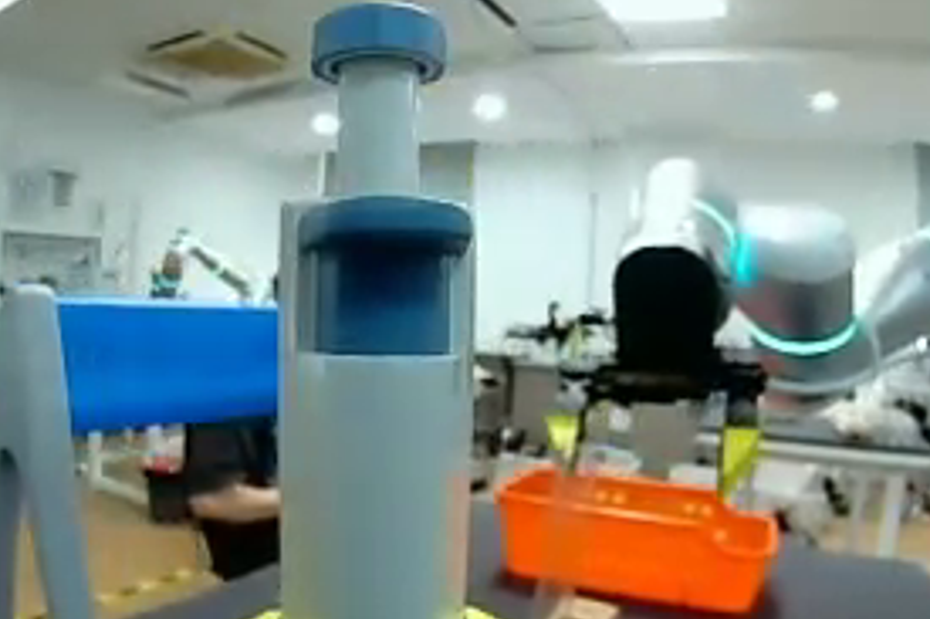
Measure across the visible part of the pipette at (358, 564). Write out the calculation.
True size ≈ 2.3 cm
Edges: (282, 564), (465, 564)
Size in the image = 465 - 282 = 183 px
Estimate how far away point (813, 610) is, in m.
0.583
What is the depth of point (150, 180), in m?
5.343
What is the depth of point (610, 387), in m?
0.449
